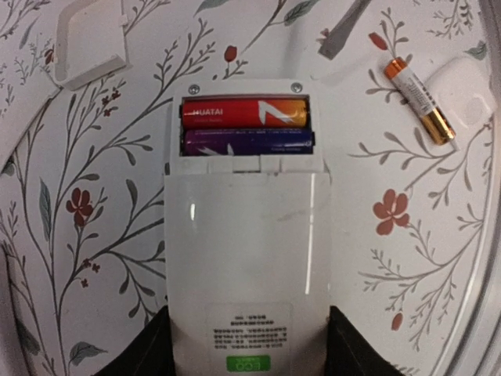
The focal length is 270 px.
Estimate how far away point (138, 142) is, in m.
0.101
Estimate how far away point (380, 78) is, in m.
0.103
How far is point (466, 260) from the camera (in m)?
0.095
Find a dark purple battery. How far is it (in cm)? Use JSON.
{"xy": [249, 141], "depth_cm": 8.7}
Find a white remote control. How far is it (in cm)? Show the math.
Pixel: (246, 251)
Endpoints: (165, 227), (330, 227)
Size in the image = 330 − 165 = 165 px
Real size ≈ 5.3 cm
Depth = focal length × real size / size in the image = 270 × 5.3 / 165 = 8.7 cm
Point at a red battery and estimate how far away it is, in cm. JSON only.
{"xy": [244, 113], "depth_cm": 8.7}
